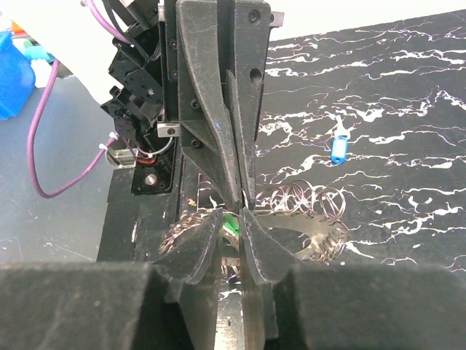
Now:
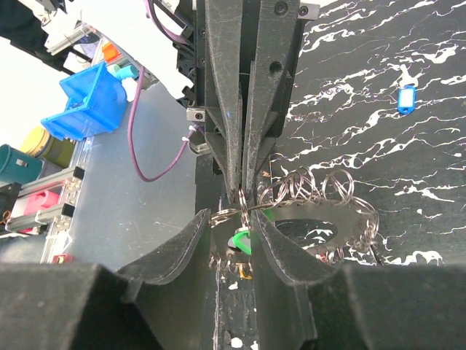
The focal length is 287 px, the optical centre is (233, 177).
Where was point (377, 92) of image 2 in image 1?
[313, 137]
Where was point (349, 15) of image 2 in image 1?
[295, 56]
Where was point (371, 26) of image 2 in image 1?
[313, 72]
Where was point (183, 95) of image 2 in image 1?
[111, 98]
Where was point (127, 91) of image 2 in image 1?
[36, 74]
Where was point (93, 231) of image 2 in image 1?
out of view
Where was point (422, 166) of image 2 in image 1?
[348, 218]
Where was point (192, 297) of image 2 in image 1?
on the gripper
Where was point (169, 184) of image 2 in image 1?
[73, 197]
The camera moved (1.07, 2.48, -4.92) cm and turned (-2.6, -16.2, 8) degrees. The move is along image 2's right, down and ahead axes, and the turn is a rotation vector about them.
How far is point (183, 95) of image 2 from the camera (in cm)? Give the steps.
Match in image 1: (111, 98)
Lens distortion: small
Without the rotation = (111, 98) rotated by (2.6, 16.2, -8) degrees = (188, 102)
Shift in y = 102 - 95 = 7 px, too small to triangulate
Estimated depth ≈ 44.9 cm
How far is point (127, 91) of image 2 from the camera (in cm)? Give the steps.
Match in image 1: (36, 74)
Lens distortion: small
Without the rotation = (36, 74) rotated by (2.6, 16.2, -8) degrees = (125, 94)
Shift in y = 94 - 91 = 3 px, too small to triangulate
Estimated depth ≈ 82.6 cm
